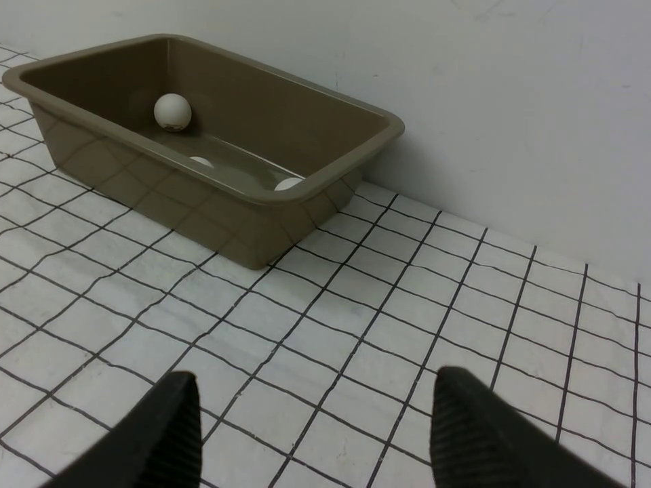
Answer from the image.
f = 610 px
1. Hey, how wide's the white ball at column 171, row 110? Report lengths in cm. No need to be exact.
4 centimeters.
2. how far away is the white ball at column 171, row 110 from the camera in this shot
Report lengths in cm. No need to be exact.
66 centimeters.
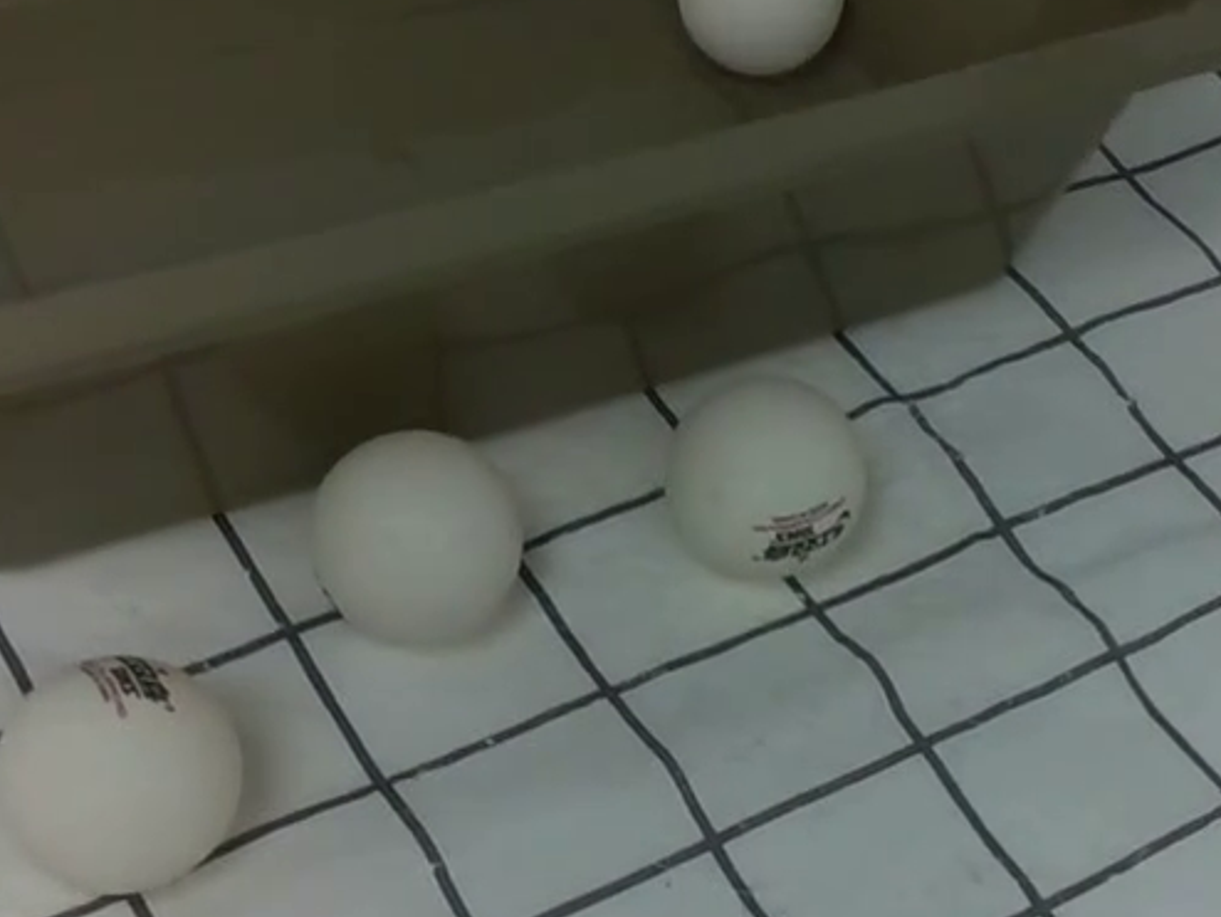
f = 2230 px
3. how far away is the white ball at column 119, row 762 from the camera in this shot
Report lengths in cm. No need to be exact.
36 centimeters.
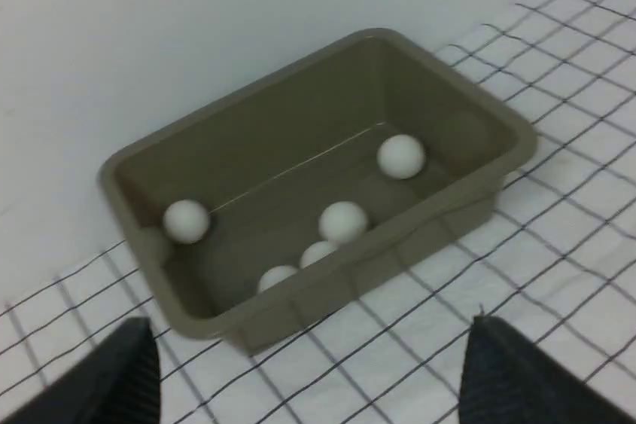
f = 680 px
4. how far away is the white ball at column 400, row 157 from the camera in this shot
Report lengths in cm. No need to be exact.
57 centimeters.
